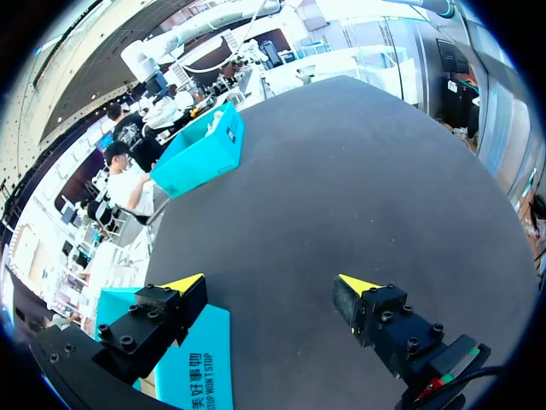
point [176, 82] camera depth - 438.8 cm.
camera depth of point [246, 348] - 22.0 cm.
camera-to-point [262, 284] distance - 28.3 cm.
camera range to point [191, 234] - 44.1 cm.
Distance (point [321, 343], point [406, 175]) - 33.6 cm.
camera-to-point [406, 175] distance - 28.3 cm.
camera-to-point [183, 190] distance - 58.9 cm.
